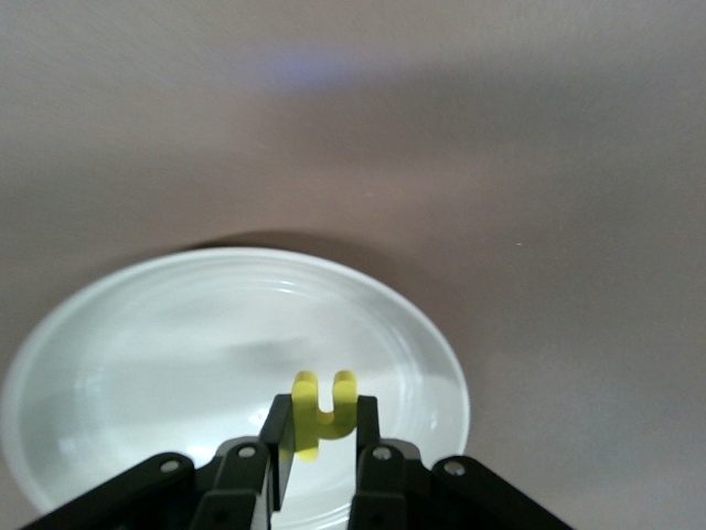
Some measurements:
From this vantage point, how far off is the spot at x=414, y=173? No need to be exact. The camera is 7 inches from the spot at x=414, y=173.
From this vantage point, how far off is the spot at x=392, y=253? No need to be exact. The camera is 7 inches from the spot at x=392, y=253.
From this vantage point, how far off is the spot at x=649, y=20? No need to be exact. The camera is 6 inches from the spot at x=649, y=20.
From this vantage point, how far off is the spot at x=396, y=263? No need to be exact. The camera is 7 inches from the spot at x=396, y=263.
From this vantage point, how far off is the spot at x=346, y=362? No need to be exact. The camera is 8 inches from the spot at x=346, y=362.
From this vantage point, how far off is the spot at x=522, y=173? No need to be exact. The camera is 7 inches from the spot at x=522, y=173.
